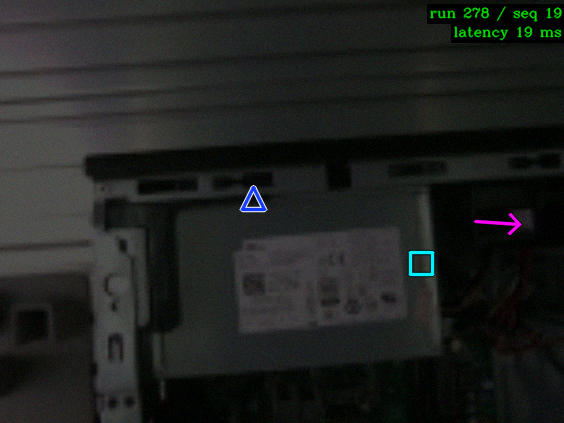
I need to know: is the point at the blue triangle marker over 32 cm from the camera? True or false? false
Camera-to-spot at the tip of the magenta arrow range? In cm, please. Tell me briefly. Approximately 22.6 cm.
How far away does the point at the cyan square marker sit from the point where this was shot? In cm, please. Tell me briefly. 21.8 cm, roughly.
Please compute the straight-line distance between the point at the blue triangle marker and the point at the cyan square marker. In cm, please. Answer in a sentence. That's roughly 8.4 cm.
